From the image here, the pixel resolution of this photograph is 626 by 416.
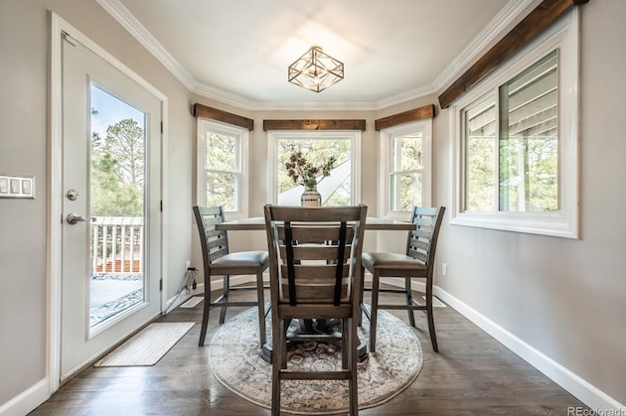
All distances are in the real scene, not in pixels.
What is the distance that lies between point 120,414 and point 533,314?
2.38m

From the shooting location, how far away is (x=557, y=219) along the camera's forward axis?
1505 millimetres

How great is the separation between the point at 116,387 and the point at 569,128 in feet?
9.45

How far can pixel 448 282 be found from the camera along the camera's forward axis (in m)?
2.70

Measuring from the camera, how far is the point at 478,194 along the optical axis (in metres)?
2.37

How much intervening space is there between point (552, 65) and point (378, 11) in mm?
1171

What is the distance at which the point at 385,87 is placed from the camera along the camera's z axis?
3.04 m

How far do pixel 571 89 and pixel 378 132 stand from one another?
2.15 metres

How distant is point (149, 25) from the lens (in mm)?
2026

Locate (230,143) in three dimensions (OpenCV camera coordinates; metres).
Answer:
(-1.07, -0.83, 3.35)

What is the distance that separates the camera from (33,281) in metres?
1.29

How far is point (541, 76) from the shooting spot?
5.59 feet

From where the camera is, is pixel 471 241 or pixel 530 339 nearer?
pixel 530 339

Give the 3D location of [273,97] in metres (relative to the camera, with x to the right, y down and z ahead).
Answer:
(-0.49, -1.39, 3.28)

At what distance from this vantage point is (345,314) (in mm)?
1179

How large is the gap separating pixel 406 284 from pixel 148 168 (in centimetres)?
238

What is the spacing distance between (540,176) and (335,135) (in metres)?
2.28

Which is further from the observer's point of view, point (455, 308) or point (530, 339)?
point (455, 308)

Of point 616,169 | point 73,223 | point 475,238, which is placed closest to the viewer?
point 616,169

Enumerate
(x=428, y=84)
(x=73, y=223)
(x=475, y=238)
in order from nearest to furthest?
(x=73, y=223)
(x=475, y=238)
(x=428, y=84)

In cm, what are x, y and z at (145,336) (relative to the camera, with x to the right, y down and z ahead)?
(-128, 98, 199)

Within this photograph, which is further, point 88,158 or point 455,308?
point 455,308

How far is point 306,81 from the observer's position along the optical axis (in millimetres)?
2597
